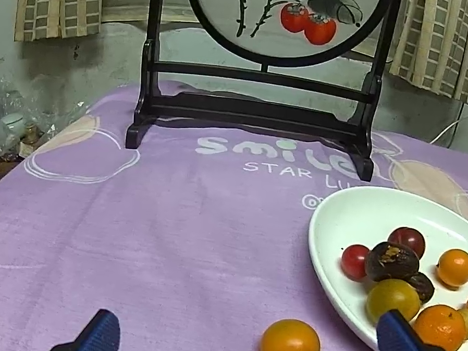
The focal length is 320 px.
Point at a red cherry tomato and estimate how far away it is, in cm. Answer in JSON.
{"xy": [352, 262], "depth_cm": 25.9}
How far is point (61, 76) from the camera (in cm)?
97.4
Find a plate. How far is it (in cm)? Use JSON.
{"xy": [364, 215], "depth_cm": 33.6}
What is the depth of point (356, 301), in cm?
24.6
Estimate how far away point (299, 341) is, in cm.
18.2
